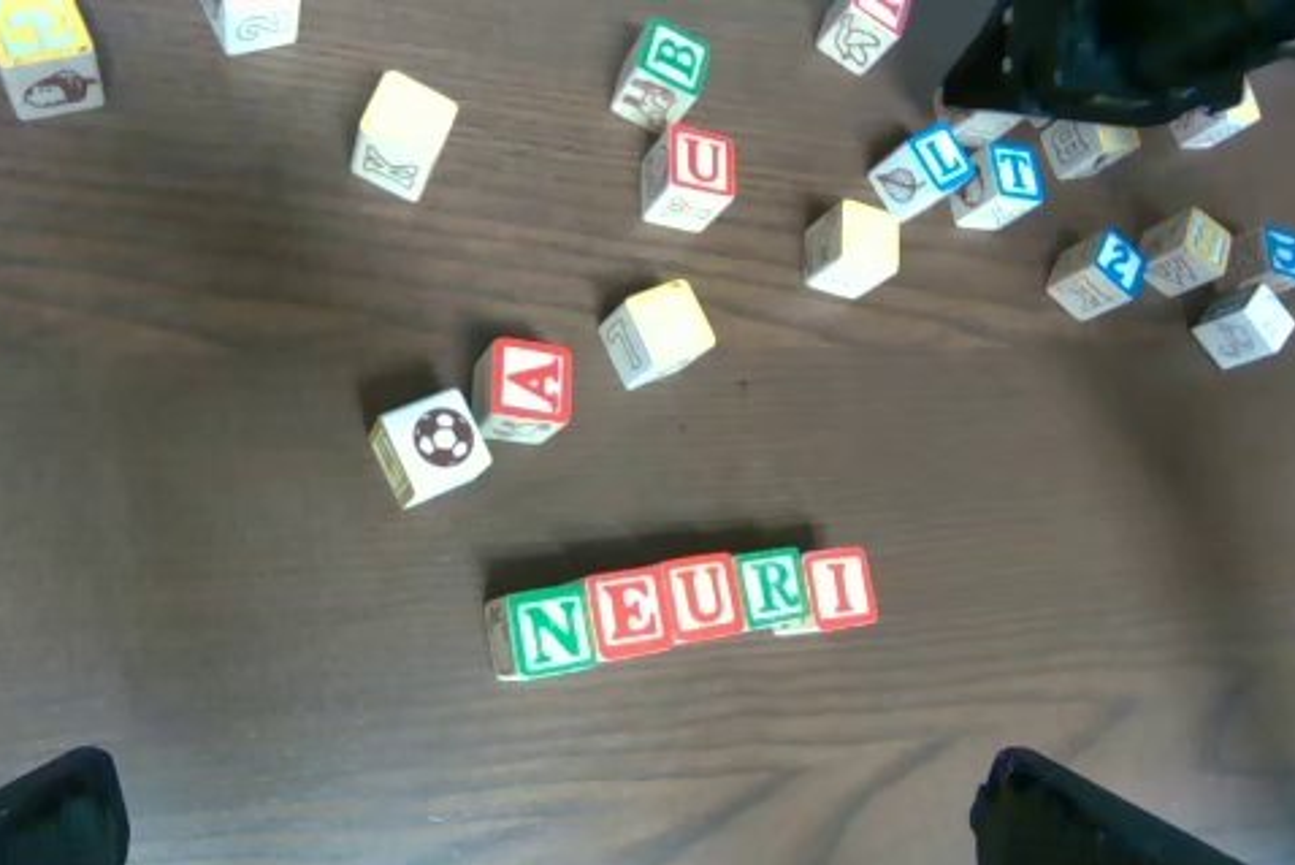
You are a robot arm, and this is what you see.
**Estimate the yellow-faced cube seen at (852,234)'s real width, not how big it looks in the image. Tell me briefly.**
The true width of the yellow-faced cube seen at (852,234) is 4.0 centimetres.

